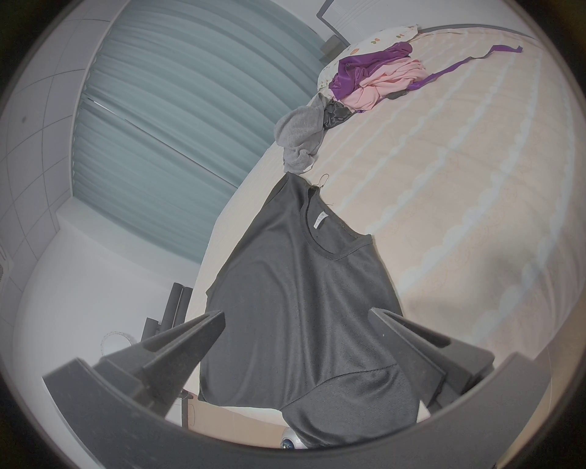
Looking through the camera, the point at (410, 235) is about 0.146 metres away.
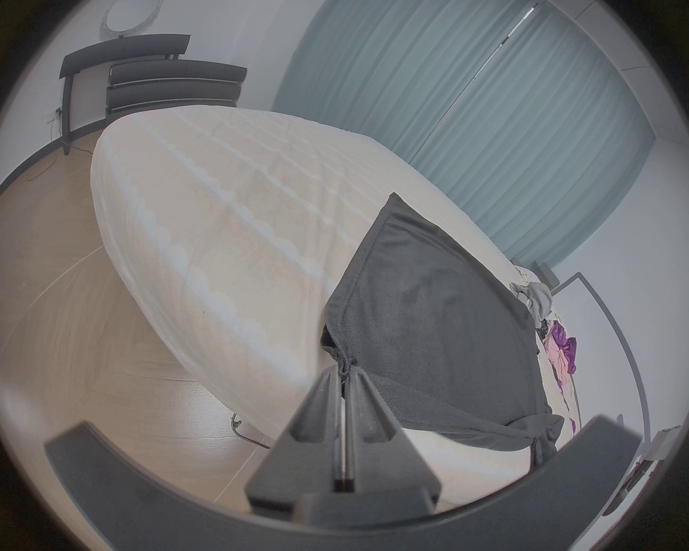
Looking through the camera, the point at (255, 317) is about 0.119 metres away.
